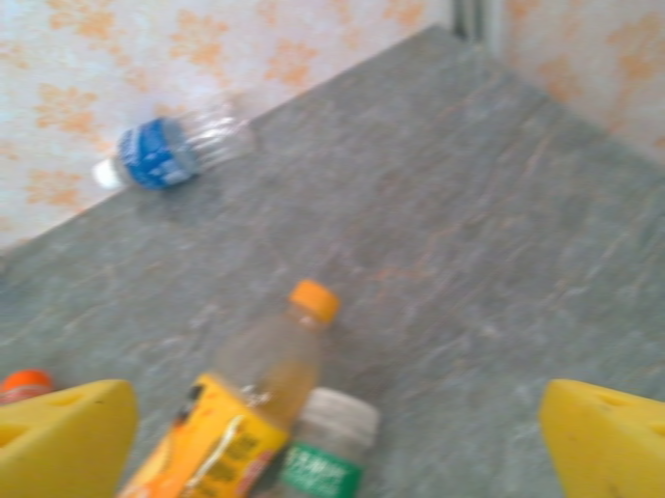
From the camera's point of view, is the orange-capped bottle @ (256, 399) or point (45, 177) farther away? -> point (45, 177)
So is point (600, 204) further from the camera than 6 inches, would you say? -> yes
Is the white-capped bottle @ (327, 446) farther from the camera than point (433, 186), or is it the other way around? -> point (433, 186)
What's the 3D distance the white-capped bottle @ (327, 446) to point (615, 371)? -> 6.4 inches
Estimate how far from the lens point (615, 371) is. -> 8.7 inches
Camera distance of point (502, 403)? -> 9.0 inches
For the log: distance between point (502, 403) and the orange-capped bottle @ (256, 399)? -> 5.4 inches
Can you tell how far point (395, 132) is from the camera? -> 14.9 inches
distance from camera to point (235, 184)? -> 15.8 inches
